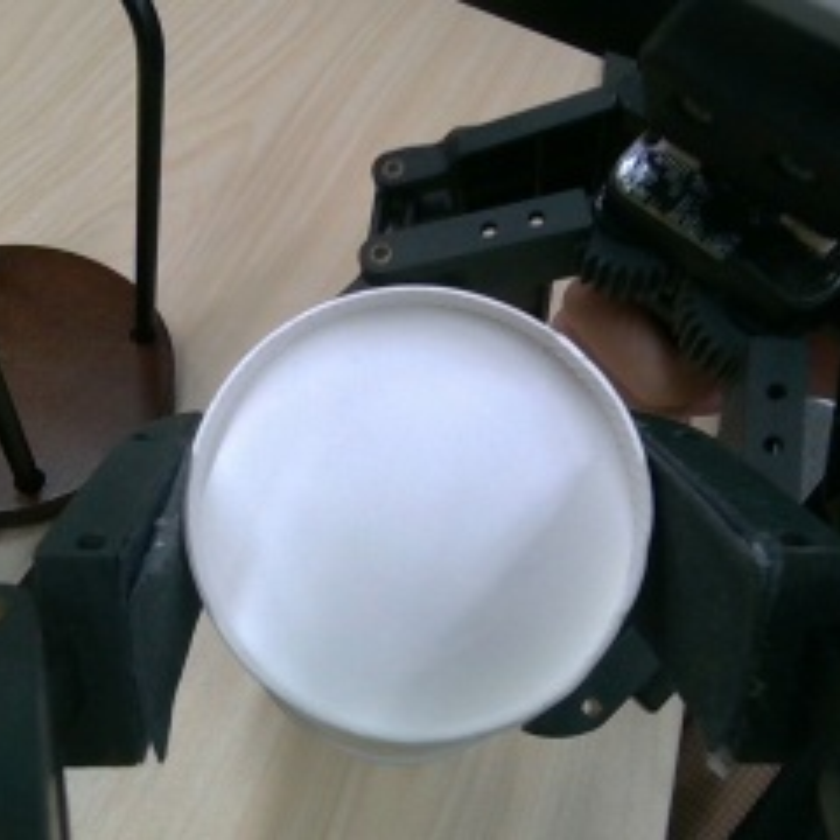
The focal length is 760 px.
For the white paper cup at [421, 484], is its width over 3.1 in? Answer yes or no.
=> No
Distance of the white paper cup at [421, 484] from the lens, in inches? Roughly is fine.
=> 3
